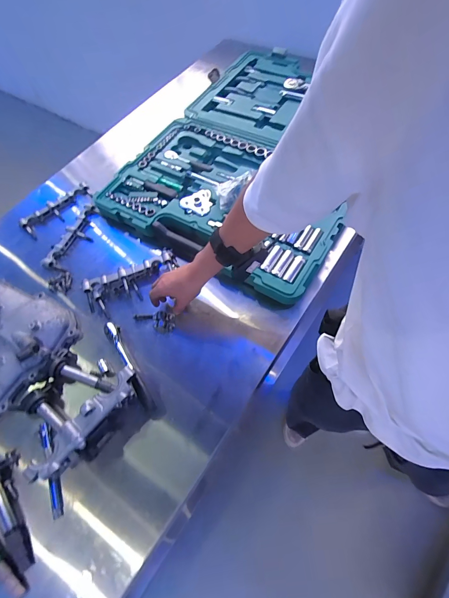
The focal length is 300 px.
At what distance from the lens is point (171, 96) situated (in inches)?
41.26

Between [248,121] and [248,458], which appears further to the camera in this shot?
[248,458]

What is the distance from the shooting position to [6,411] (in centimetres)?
54.1

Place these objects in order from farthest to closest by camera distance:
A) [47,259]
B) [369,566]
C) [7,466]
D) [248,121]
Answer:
[369,566], [248,121], [47,259], [7,466]

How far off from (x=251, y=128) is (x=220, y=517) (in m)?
1.434

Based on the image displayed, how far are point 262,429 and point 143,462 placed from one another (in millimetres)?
937

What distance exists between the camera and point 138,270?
0.639 meters

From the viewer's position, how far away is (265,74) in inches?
35.89

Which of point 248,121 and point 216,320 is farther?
point 248,121

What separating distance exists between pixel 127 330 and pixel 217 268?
24.7 centimetres

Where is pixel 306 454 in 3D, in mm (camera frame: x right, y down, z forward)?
(354, 674, 1289)

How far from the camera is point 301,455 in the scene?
1.293 m

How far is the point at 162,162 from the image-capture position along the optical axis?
0.766 m

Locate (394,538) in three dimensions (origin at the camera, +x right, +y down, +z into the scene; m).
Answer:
(0.628, 0.888, 1.101)

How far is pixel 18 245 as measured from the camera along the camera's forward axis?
738mm

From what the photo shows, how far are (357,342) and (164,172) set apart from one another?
623 millimetres

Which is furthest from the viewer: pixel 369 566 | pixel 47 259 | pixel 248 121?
pixel 369 566

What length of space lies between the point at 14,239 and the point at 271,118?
2.435 ft

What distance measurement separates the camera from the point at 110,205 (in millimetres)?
704

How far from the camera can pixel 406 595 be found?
1.000m

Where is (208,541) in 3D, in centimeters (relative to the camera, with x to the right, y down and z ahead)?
(-6.3, 96.0, 117.6)

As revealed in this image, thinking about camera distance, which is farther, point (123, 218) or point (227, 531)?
point (227, 531)

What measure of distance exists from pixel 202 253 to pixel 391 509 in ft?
4.260
